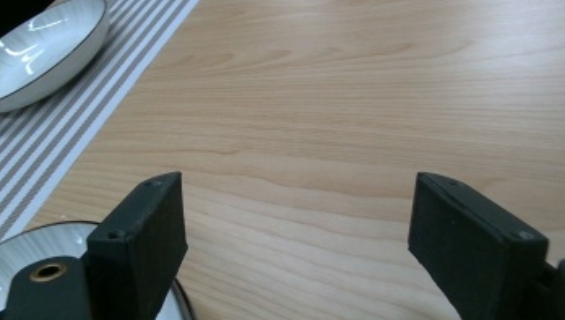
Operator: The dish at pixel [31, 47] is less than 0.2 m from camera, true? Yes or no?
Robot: no
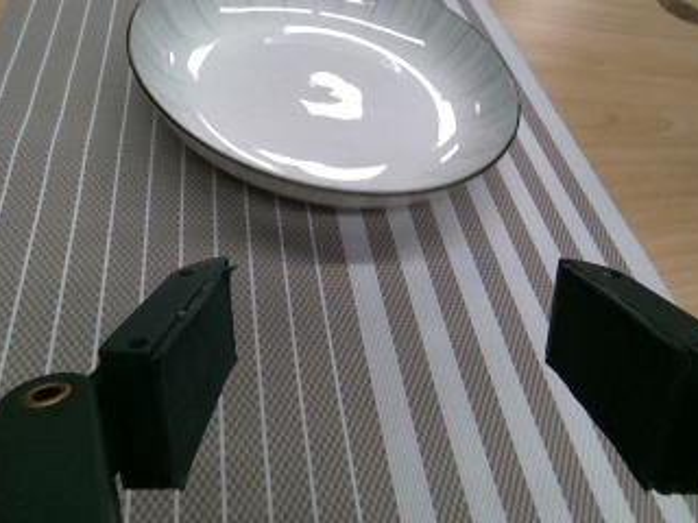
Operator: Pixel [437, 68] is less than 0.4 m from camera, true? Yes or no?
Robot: yes
